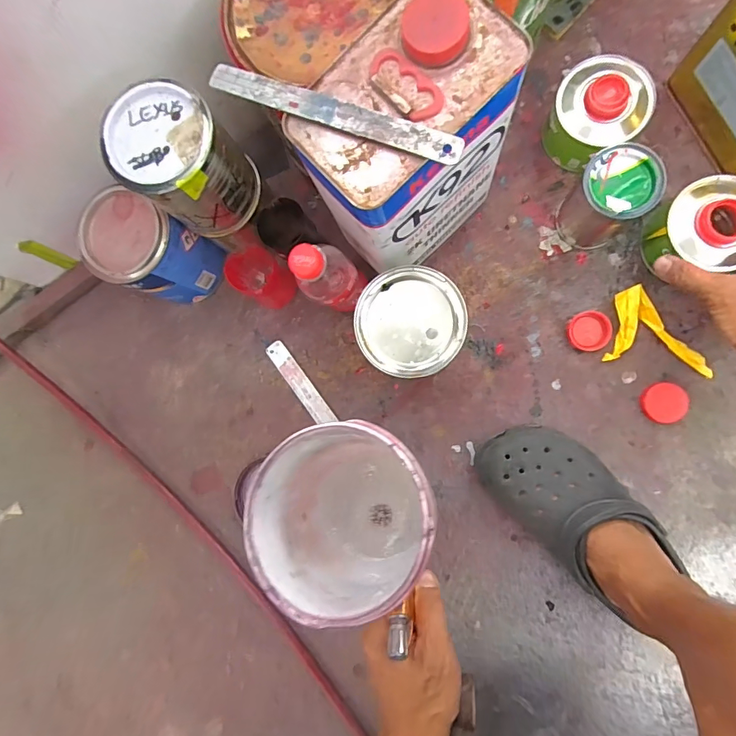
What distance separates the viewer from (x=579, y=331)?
51.7 centimetres

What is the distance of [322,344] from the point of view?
1.881ft

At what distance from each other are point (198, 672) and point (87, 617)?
0.17 m

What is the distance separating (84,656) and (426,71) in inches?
31.59

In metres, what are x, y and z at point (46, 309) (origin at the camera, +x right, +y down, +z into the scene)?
(-0.446, -0.082, 0.607)

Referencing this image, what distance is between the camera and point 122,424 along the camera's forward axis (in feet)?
1.99

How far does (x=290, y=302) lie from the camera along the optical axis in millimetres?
581

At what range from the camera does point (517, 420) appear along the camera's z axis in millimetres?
528

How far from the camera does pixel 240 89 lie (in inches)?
12.90

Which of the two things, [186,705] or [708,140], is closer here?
[708,140]

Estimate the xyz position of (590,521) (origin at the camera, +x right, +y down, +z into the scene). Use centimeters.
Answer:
(22.4, 15.5, 44.0)

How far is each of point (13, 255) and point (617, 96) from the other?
0.72 m

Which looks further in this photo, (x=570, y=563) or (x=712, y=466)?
(x=712, y=466)

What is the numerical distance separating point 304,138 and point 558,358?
0.38 m

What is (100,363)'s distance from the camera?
62.1cm

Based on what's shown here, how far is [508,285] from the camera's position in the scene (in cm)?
53.5

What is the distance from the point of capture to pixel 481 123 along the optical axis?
0.33 meters

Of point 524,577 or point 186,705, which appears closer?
point 524,577

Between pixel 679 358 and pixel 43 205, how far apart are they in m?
0.75

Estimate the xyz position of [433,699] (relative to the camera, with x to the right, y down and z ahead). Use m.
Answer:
(0.048, 0.245, 0.323)

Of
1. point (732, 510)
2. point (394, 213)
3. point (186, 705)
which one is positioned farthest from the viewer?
point (186, 705)

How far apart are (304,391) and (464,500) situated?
242 mm

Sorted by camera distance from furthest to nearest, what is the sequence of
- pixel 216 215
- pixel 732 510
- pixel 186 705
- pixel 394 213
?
pixel 186 705 → pixel 732 510 → pixel 216 215 → pixel 394 213
